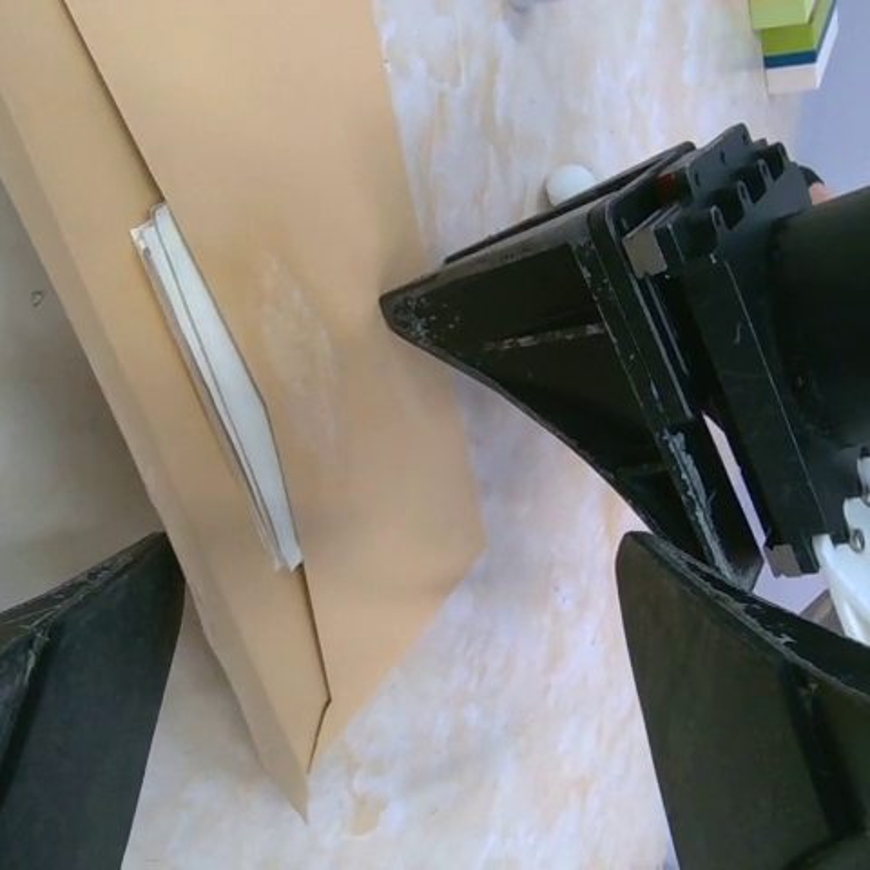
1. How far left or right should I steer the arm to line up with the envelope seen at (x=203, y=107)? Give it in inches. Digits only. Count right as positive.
-1.7
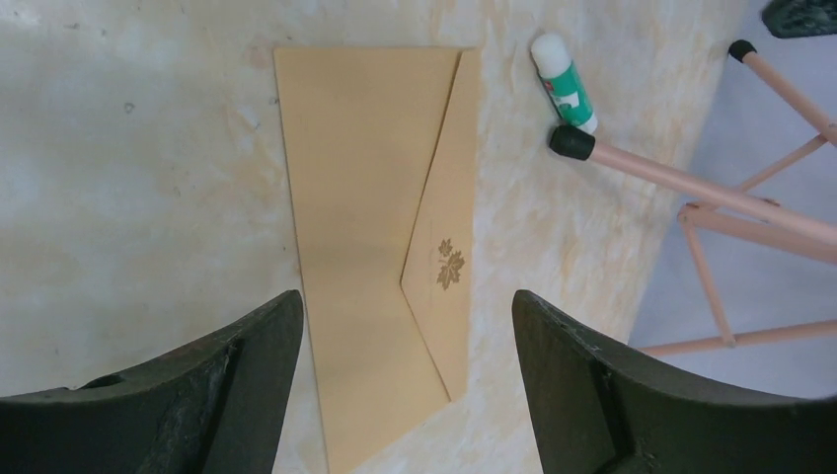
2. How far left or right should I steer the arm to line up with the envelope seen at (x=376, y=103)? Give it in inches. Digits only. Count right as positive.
-0.6
